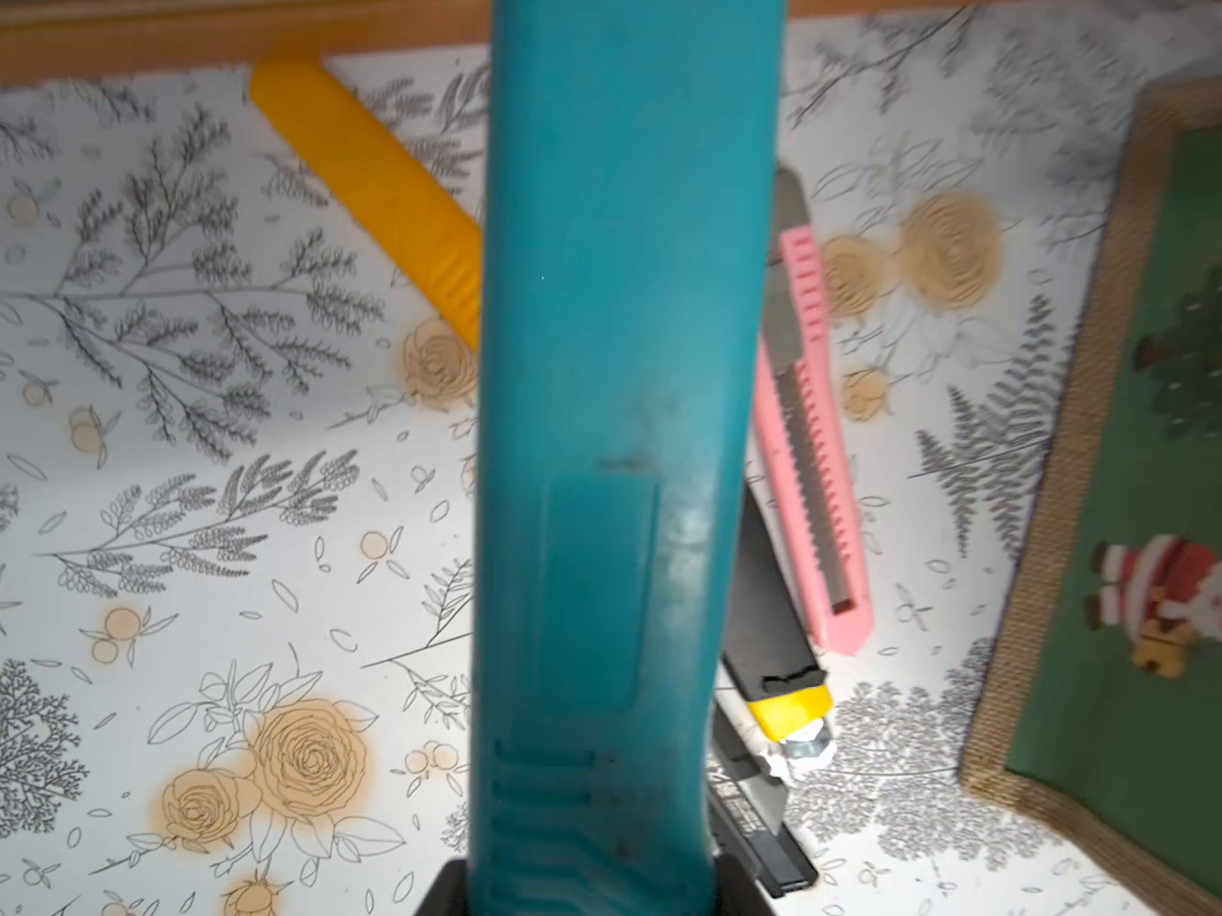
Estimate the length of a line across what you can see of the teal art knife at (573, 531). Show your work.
Real size ≈ 2.7 cm
Edges: (475, 526), (737, 540)
Apparent size = √((737 - 475)² + (540 - 526)²) = 262 px
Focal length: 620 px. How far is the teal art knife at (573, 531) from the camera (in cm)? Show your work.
Depth = focal length · real size / apparent size = 620 · 2.7 / 262 = 6.4 cm
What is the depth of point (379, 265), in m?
0.210
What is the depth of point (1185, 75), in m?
0.227
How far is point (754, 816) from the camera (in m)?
0.231
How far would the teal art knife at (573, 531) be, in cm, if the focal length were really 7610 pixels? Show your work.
Depth = focal length · real size / apparent size = 7610 · 2.7 / 262 = 78.4 cm
